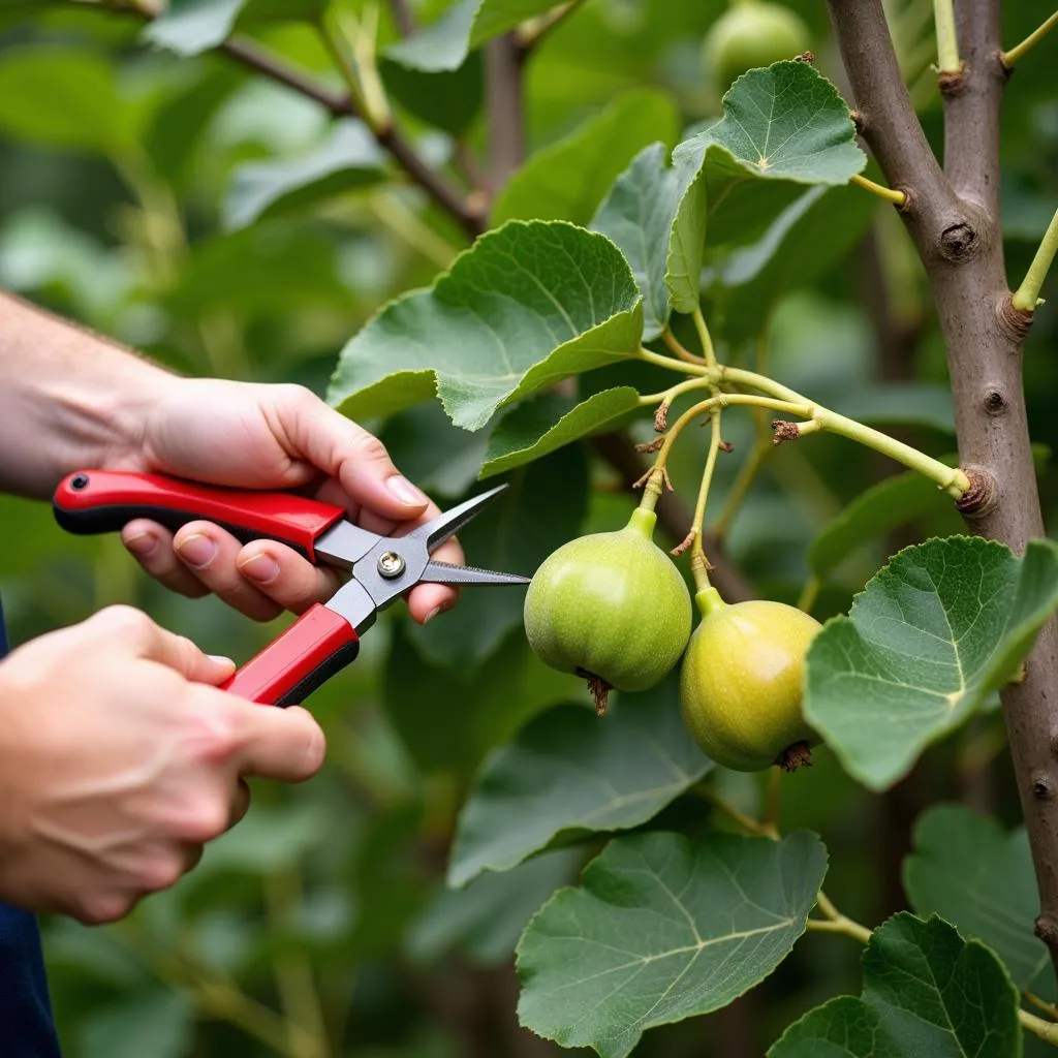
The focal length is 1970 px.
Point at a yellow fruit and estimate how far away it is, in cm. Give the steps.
Location: (747, 684)
Opposite edges: (747, 603), (749, 770)
Size in the image = √((749 - 747)² + (770 - 603)²) = 167 px
True size ≈ 5.4 cm
Depth = focal length · true size / size in the image = 1970 · 5.4 / 167 = 63.7 cm
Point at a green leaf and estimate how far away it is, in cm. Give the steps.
Location: (495, 325)
Opposite edges: (328, 394), (628, 273)
Size in the image = √((628 - 328)² + (394 - 273)²) = 323 px
True size ≈ 11.7 cm
Depth = focal length · true size / size in the image = 1970 · 11.7 / 323 = 71.4 cm
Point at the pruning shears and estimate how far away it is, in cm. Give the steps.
Location: (302, 533)
Opposite edges: (56, 495), (526, 580)
Size in the image = √((526 - 56)² + (580 - 495)²) = 478 px
True size ≈ 18.2 cm
Depth = focal length · true size / size in the image = 1970 · 18.2 / 478 = 75.0 cm
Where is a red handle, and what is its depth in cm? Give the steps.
Location: (187, 505)
Opposite edges: (56, 495), (342, 517)
Size in the image = √((342 - 56)² + (517 - 495)²) = 287 px
True size ≈ 11.3 cm
Depth = focal length · true size / size in the image = 1970 · 11.3 / 287 = 77.6 cm
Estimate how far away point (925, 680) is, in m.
0.61
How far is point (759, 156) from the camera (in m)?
0.65
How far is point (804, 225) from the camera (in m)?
0.78
